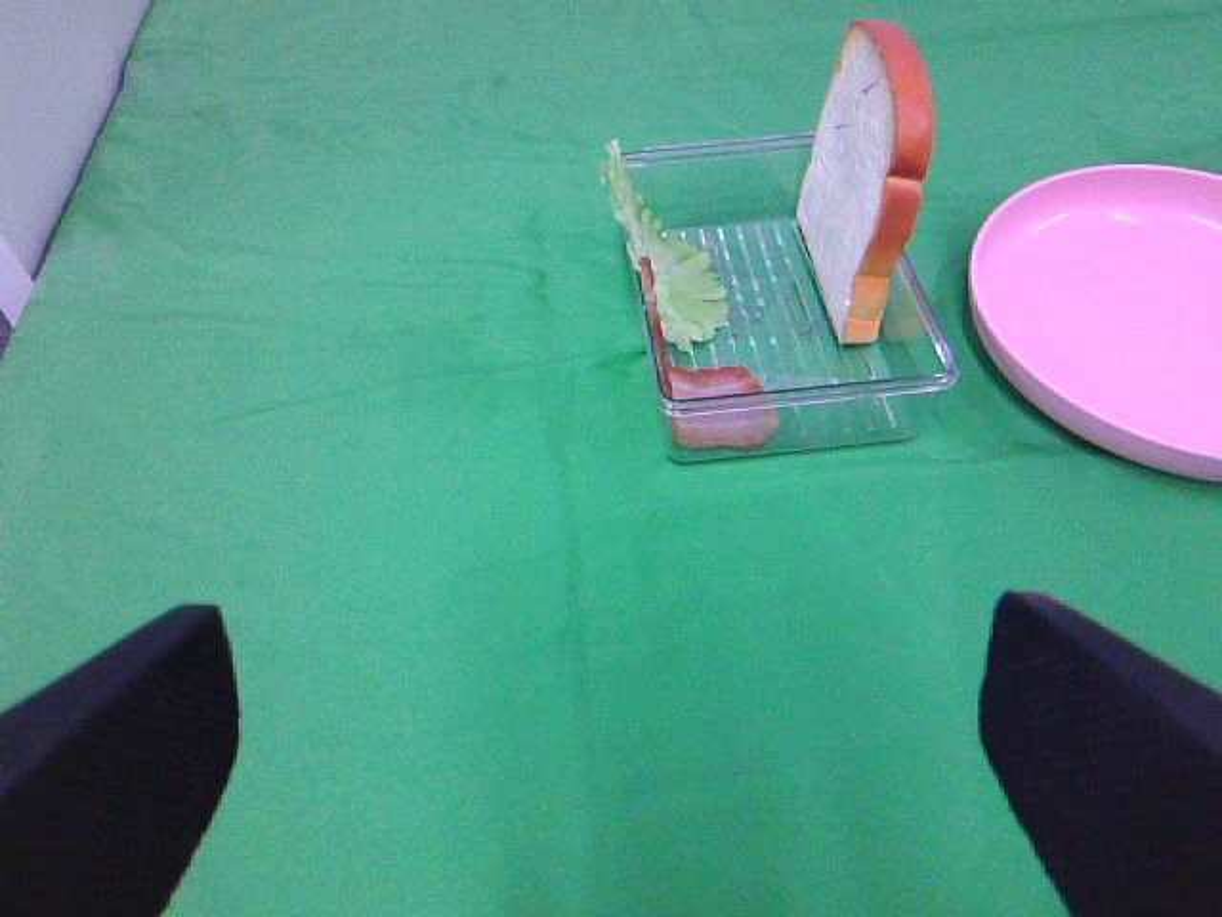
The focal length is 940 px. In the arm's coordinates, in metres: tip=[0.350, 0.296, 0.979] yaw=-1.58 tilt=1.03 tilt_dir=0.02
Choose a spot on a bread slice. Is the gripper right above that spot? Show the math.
Bread slice: pixel (869, 172)
Where the gripper would land: below the image
Error right in the image ≈ 0.118 m
Error up in the image ≈ 0.307 m
Image right, in the arm's axes = (cos(yaw), sin(yaw)) = (cos(-1.58), sin(-1.58)) = (-0.009, -1.000)
Image up, in the arm's axes = (-sin(yaw), cos(yaw)) = (1.000, -0.009)
Move = error right × image right + error up × image up = 0.118 × (-0.009, -1.000) + 0.307 × (1.000, -0.009) = (0.306, -0.121) m
New position = tip + move = (0.350, 0.296) + (0.306, -0.121) = (0.656, 0.175) m
Length of the move = √(0.306² + (-0.121)²) = 0.329 m
Lined up (within 0.02 m)? 0.329 ≥ 0.02, so no
